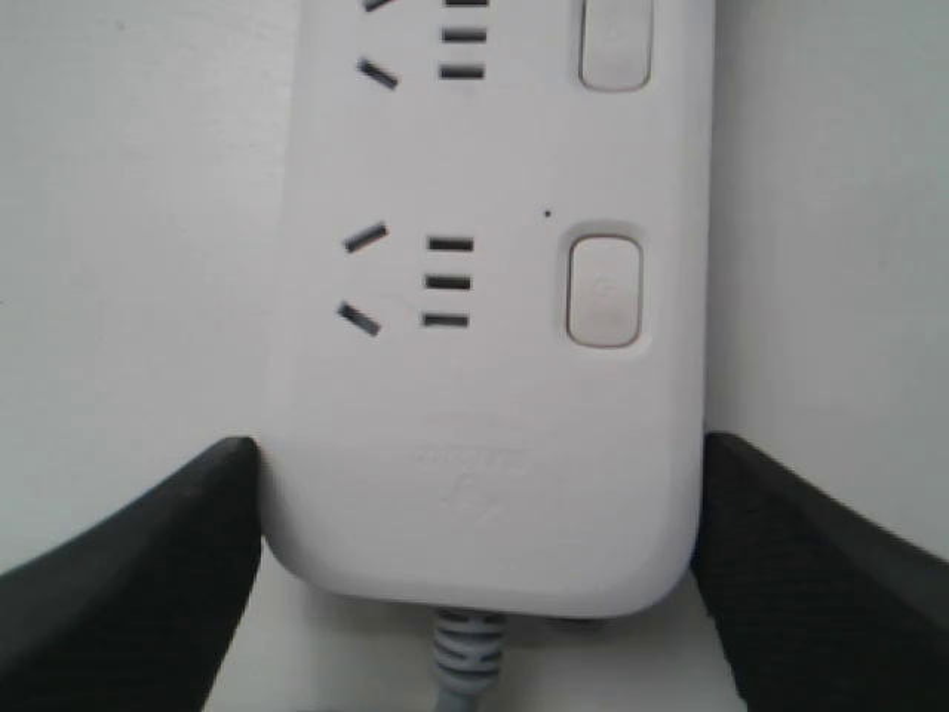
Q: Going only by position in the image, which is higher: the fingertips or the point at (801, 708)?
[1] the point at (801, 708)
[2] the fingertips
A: 2
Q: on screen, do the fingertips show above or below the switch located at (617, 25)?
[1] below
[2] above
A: 1
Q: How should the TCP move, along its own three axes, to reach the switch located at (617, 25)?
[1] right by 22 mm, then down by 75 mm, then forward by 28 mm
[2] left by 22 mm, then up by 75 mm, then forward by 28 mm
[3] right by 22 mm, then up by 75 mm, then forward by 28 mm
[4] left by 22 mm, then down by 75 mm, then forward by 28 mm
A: 3
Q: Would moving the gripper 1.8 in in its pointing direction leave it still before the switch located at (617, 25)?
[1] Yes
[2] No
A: 2
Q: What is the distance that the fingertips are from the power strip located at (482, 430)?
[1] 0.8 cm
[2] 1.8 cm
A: 2
